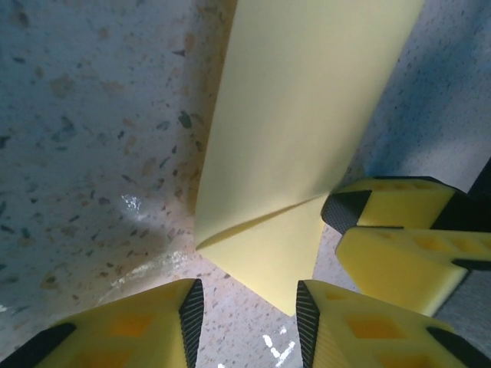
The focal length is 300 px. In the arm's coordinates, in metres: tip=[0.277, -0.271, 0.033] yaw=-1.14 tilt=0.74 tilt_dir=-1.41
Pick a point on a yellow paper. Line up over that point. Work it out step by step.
Yellow paper: at (299, 115)
Spot straight below the gripper: (208, 251)
Gap right in the image ~ 0.043 m
Gap up in the image ~ 0.040 m
Image right, in the arm's axes = (cos(yaw), sin(yaw)) = (cos(-1.14), sin(-1.14)) = (0.418, -0.909)
Image up, in the arm's axes = (-sin(yaw), cos(yaw)) = (0.909, 0.418)
Move = gap right * image right + gap up * image up = 0.043 * (0.418, -0.909) + 0.040 * (0.909, 0.418) = (0.054, -0.022) m
Target = tip + move = (0.277, -0.271) + (0.054, -0.022) = (0.331, -0.293) m
Length of the move = sqrt(0.054**2 + (-0.022)**2) = 0.058 m
Already lined up (within 0.02 m)? 0.058 >= 0.02, so no
